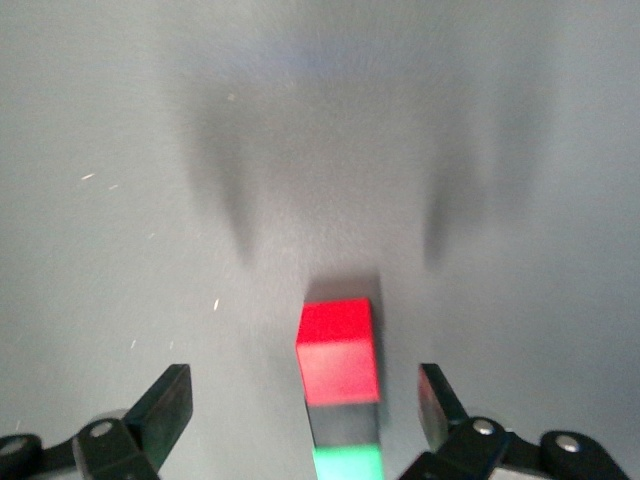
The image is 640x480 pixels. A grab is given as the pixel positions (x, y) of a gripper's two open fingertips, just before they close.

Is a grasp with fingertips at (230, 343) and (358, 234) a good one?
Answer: No

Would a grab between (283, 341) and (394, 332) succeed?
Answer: Yes

